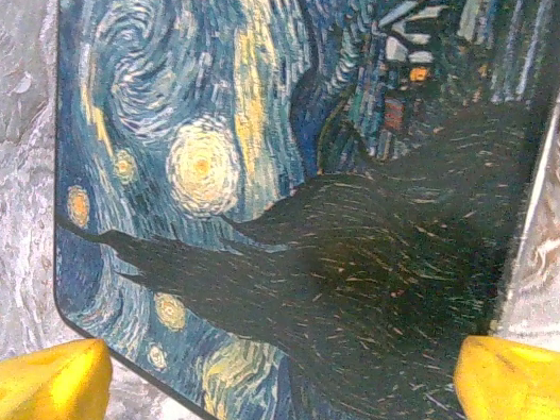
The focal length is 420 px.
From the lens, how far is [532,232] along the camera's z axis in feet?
0.522

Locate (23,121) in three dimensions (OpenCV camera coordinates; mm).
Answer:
(-222, -77, 353)

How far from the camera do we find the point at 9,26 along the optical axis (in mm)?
352

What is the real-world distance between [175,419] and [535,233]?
248 mm

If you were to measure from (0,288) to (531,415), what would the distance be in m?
0.474

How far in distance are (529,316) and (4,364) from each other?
17.1 centimetres

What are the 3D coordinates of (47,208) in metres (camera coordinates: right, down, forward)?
(-0.197, -0.001, 0.347)

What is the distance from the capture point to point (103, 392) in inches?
3.61

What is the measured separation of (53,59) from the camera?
318 millimetres

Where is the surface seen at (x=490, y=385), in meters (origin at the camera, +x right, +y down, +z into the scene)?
(0.041, 0.035, 0.083)

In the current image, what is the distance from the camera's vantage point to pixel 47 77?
1.069 ft

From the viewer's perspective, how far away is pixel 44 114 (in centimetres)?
33.5

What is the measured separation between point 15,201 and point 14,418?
377 mm

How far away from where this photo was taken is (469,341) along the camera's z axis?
0.092 metres

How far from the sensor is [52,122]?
32.9 cm

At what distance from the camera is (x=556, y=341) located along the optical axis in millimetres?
157

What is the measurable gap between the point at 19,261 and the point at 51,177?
10.4 cm
